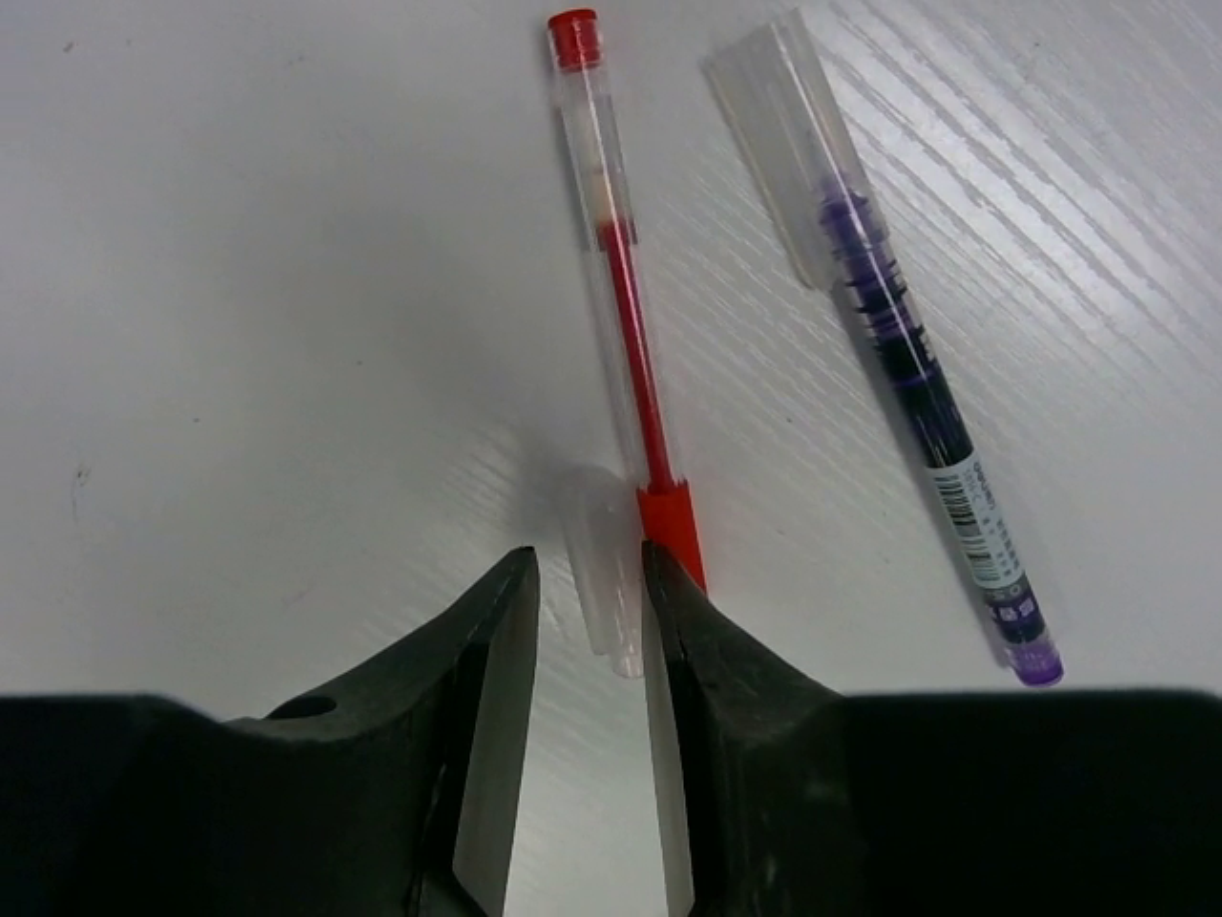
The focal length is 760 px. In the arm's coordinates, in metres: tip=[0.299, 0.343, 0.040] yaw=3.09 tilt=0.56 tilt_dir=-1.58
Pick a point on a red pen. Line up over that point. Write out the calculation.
Red pen: at (583, 96)
Going straight down, the gripper lands at: (591, 545)
Gap right in the image ≈ 0.001 m
Gap up in the image ≈ 0.084 m
Image right, in the arm's axes = (cos(yaw), sin(yaw)) = (cos(3.09), sin(3.09)) = (-0.999, 0.052)
Image up, in the arm's axes = (-sin(yaw), cos(yaw)) = (-0.052, -0.999)
Move = gap right * image right + gap up * image up = 0.001 * (-0.999, 0.052) + 0.084 * (-0.052, -0.999) = (-0.005, -0.084) m
Goal = tip + move = (0.299, 0.343) + (-0.005, -0.084) = (0.294, 0.259) m
Distance to move = sqrt((-0.005)^2 + (-0.084)^2) = 0.084 m
Lined up before the move (within 0.02 m)? 0.084 >= 0.02, so no
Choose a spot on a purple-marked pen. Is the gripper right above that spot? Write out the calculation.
Purple-marked pen: at (770, 81)
Going straight down, the gripper lands at: (591, 545)
Gap right in the image ≈ 0.032 m
Gap up in the image ≈ 0.086 m
Image right, in the arm's axes = (cos(yaw), sin(yaw)) = (cos(3.09), sin(3.09)) = (-0.999, 0.052)
Image up, in the arm's axes = (-sin(yaw), cos(yaw)) = (-0.052, -0.999)
Move = gap right * image right + gap up * image up = 0.032 * (-0.999, 0.052) + 0.086 * (-0.052, -0.999) = (-0.036, -0.084) m
Goal = tip + move = (0.299, 0.343) + (-0.036, -0.084) = (0.263, 0.259) m
Distance to move = sqrt((-0.036)^2 + (-0.084)^2) = 0.091 m
Lined up (within 0.02 m)? 0.091 >= 0.02, so no
